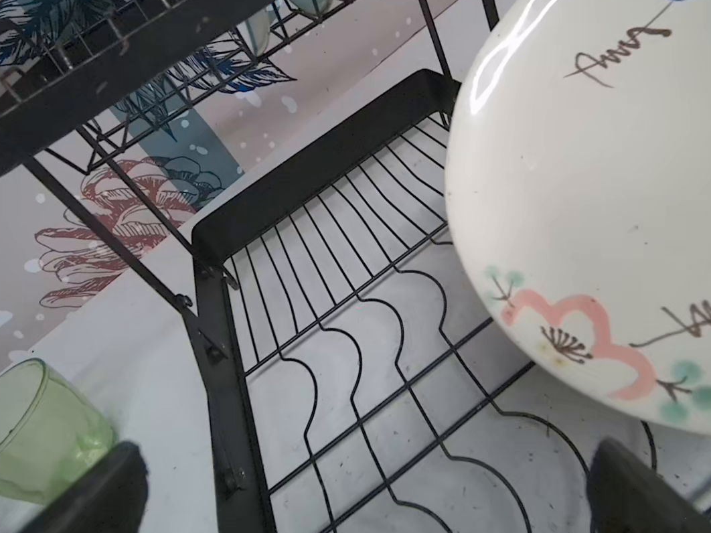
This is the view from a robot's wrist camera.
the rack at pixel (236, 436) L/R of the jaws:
left
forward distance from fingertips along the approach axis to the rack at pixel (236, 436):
5.0 inches
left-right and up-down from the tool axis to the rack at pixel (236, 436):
2.9 inches to the left and 6.1 inches down
